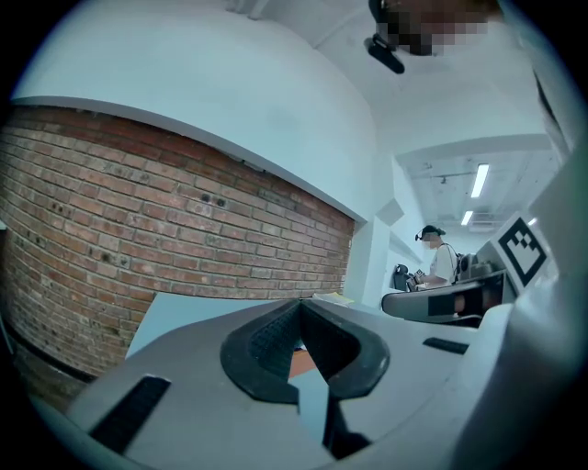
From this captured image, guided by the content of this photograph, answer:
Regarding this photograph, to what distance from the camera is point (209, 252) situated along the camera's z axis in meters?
0.544

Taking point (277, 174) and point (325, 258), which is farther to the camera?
point (325, 258)

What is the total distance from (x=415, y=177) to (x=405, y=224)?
52.13 inches

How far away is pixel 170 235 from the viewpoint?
0.448 meters

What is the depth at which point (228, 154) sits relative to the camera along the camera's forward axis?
572mm

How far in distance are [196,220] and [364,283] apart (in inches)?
45.94

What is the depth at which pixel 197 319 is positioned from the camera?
0.363 m

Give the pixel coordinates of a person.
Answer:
(440,262)

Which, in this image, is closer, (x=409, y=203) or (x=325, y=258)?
(x=325, y=258)

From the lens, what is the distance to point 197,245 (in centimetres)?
51.7

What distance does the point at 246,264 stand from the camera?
0.648 metres

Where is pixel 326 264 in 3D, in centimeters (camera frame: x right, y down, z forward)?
(21.6, 22.6, 98.6)

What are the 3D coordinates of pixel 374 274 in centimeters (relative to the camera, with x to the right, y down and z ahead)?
(65.9, 34.2, 107.0)

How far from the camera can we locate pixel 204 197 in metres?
0.527

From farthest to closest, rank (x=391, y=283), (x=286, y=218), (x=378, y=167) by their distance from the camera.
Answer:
(x=391, y=283), (x=378, y=167), (x=286, y=218)

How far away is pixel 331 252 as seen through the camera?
3.327 feet

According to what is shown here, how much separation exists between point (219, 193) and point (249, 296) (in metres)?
0.524

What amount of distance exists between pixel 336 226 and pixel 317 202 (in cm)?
26.0
